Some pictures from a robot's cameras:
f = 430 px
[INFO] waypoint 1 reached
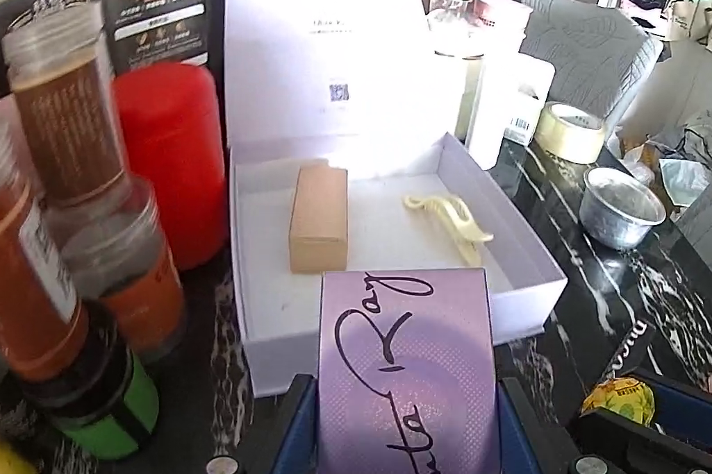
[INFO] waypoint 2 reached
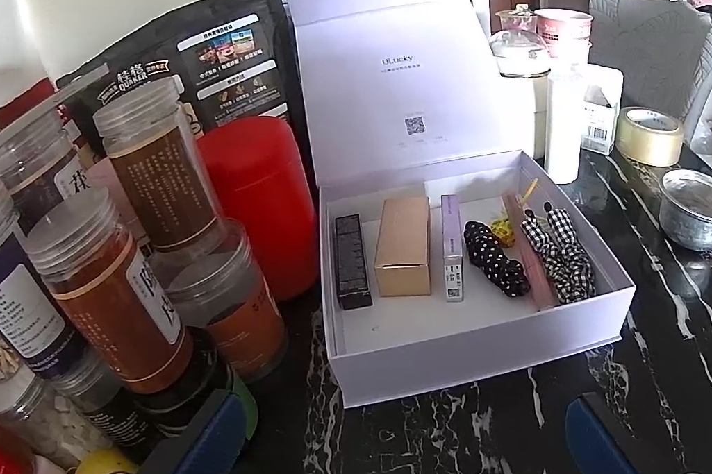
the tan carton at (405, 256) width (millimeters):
44
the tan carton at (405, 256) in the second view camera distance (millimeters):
350
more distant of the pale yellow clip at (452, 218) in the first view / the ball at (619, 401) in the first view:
pale yellow clip
